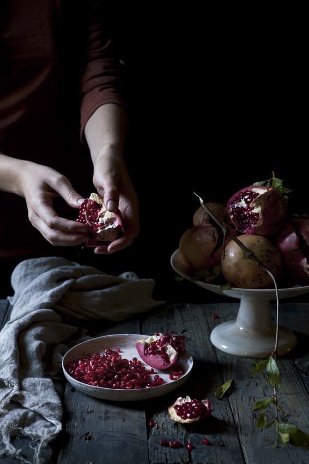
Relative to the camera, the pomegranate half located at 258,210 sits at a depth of 53 in.
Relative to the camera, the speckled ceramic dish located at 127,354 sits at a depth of 53 in.
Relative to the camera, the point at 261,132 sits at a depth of 71 in.
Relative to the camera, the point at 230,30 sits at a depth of 69 in.
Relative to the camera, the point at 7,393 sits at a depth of 48 in.
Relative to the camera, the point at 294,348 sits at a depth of 54 in.
